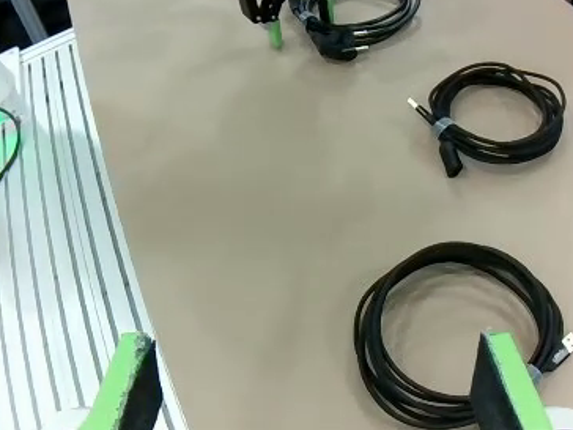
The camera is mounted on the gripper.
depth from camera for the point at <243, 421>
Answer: 40.3 cm
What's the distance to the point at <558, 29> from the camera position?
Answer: 60.7 cm
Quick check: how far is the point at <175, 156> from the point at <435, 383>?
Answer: 34.1 cm
